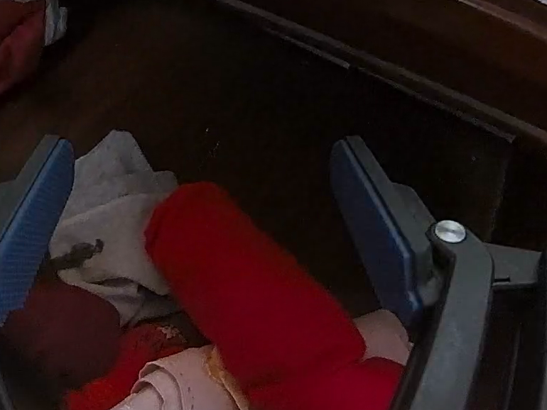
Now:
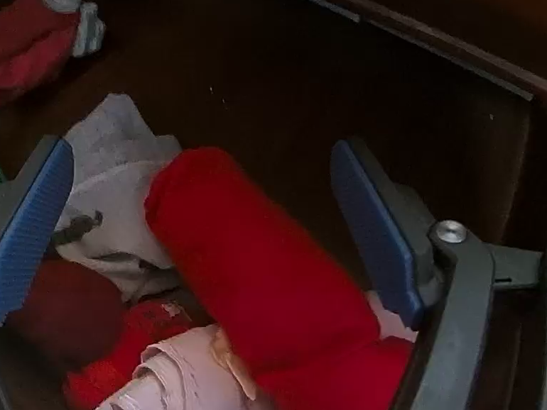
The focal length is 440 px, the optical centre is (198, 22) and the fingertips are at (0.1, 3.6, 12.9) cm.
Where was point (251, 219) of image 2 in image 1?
[245, 246]
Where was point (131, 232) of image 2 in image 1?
[130, 258]
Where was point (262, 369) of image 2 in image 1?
[255, 385]
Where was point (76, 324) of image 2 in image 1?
[76, 342]
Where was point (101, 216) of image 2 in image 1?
[102, 244]
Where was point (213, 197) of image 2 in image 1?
[209, 226]
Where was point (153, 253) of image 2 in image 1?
[151, 279]
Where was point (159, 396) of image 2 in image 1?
[158, 407]
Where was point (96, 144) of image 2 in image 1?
[99, 177]
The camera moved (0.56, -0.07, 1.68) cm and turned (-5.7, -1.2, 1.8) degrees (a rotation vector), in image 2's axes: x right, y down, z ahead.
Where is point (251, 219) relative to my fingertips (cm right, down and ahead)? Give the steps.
Same point in image 1: (245, 246)
Lens distortion: too large to triangulate
Estimated depth ≈ 17.0 cm
Right of the camera ≈ 2.2 cm
Down from the camera ≈ 8.3 cm
From the fingertips = (right, down, depth) − fingertips = (2.2, 8.3, 17.0) − (0.1, 3.6, 12.9) = (2.1, 4.7, 4.1) cm
Is that point where the fingertips would close? no
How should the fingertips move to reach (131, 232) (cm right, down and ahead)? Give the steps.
Same point in image 1: (130, 258)
Lens distortion: too large to triangulate
Estimated depth ≈ 19.7 cm
Right of the camera ≈ -3.3 cm
Down from the camera ≈ 10.3 cm
From the fingertips = (right, down, depth) − fingertips = (-3.3, 10.3, 19.7) − (0.1, 3.6, 12.9) = (-3.4, 6.7, 6.8) cm
Is that point where the fingertips would close? no
